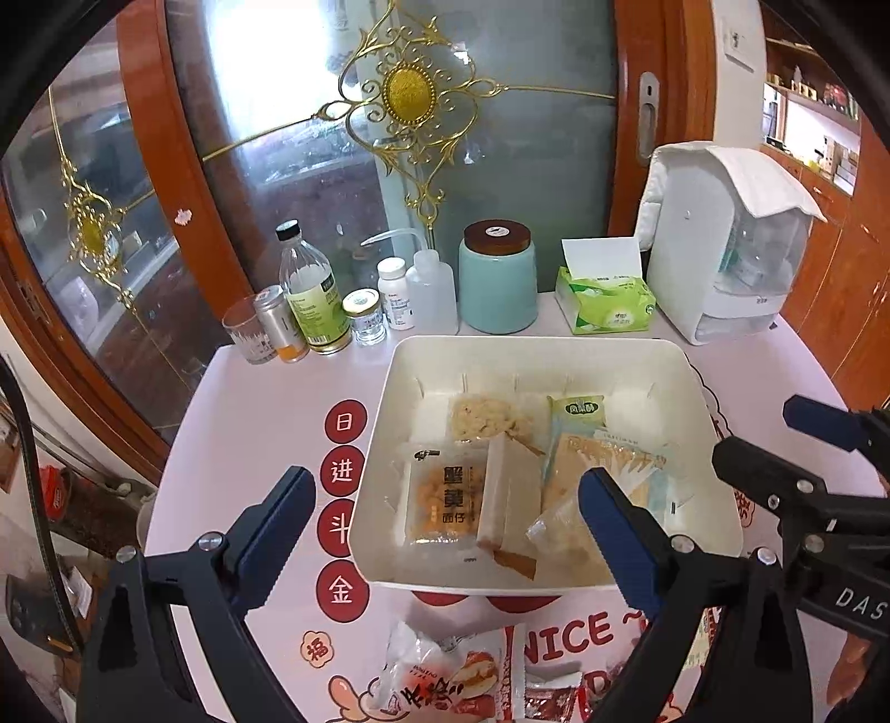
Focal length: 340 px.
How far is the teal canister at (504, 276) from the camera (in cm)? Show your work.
Physical span ≈ 10.3 cm
Endpoints: (457, 278), (536, 276)
Span in the image = sqrt((536 - 457)^2 + (278 - 276)^2) = 79 px
Depth = focal length * physical span / span in the image = 340 * 10.3 / 79 = 44.3 cm
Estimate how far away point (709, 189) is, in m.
0.268
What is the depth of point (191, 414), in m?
0.437
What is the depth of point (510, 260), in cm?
38.7
